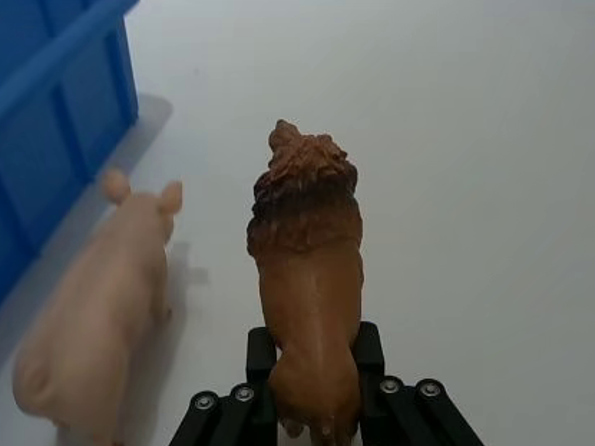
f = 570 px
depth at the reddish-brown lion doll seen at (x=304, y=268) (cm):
15
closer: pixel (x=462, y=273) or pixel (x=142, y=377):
pixel (x=142, y=377)
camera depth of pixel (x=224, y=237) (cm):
25
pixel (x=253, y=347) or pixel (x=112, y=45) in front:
pixel (x=253, y=347)
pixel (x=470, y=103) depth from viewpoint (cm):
33
